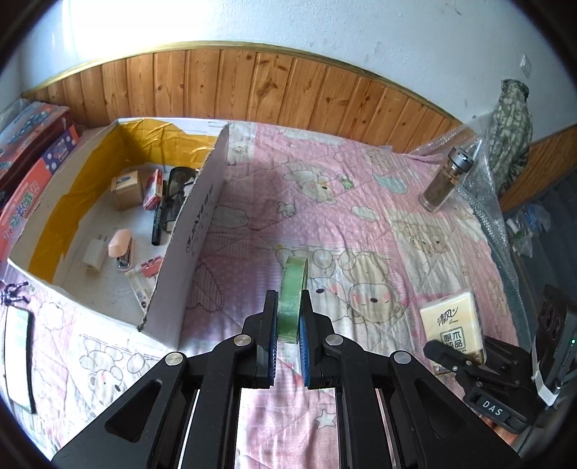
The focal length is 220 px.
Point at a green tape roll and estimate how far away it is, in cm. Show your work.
Location: (293, 292)
Endpoints: (278, 298), (300, 301)
Size in the image = √((300 - 278)² + (301 - 298)²) = 22 px
Real size ≈ 1.0 cm
Distance = focal length · real size / size in the image = 220 · 1.0 / 22 = 10.0 cm
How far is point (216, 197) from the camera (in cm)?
33.5
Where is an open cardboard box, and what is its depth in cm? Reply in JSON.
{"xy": [197, 231], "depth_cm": 24.7}
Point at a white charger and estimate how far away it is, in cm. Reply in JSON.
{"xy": [95, 253], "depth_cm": 23.0}
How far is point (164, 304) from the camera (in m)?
0.161
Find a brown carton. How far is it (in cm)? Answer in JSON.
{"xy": [126, 188], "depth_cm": 28.2}
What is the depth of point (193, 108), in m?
0.505
